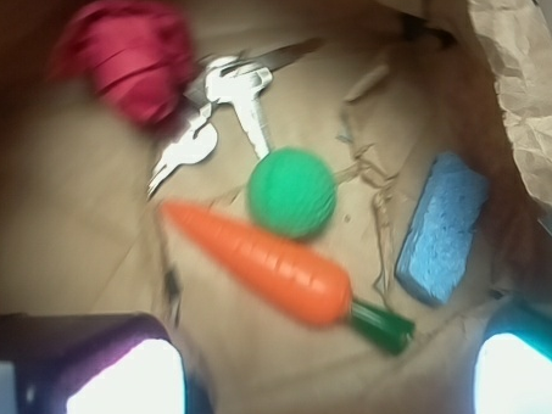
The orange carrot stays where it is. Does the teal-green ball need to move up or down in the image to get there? down
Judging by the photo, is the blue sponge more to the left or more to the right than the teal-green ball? right
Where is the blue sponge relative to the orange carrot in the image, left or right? right
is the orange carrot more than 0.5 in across Yes
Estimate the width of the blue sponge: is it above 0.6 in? Yes
